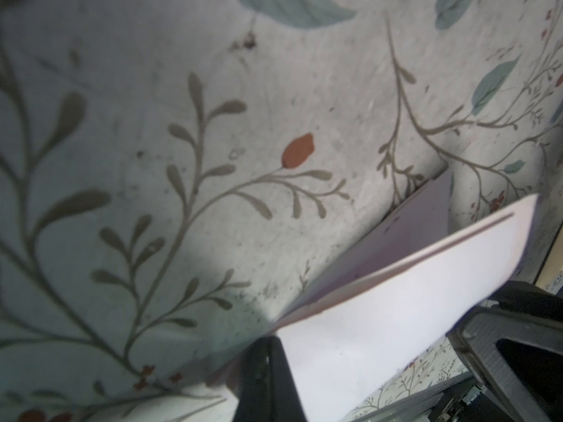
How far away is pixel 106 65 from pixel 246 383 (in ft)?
0.258

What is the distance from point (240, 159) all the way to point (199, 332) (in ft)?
0.171

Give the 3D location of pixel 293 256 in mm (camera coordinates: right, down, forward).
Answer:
(4, 15, 85)

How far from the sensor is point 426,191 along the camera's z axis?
4.47 inches

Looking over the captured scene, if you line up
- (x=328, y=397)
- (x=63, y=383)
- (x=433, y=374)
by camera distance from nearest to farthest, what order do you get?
1. (x=63, y=383)
2. (x=328, y=397)
3. (x=433, y=374)

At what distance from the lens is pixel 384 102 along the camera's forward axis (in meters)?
0.080

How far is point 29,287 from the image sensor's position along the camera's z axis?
0.047 meters

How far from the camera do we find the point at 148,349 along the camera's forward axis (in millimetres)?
69

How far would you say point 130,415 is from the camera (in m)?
0.075

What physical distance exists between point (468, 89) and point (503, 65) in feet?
0.073

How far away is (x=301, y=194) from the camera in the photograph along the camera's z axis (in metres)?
0.077

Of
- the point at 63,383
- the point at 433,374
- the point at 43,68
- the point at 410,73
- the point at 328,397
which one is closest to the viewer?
the point at 43,68

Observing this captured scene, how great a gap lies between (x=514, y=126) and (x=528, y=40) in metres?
0.041

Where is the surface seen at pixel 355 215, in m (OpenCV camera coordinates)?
(0.027, 0.002, 0.095)

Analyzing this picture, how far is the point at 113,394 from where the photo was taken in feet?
0.224

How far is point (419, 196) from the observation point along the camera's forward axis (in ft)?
0.368

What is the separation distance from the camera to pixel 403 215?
0.112 meters

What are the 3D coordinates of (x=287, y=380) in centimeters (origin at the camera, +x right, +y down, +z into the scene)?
(0.2, 4.6, 7.2)

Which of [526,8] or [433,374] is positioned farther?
[433,374]

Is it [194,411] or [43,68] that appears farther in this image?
[194,411]

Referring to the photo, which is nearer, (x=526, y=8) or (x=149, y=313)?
(x=149, y=313)

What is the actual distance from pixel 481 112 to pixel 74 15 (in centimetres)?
14.1

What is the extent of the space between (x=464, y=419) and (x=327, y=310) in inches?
18.35
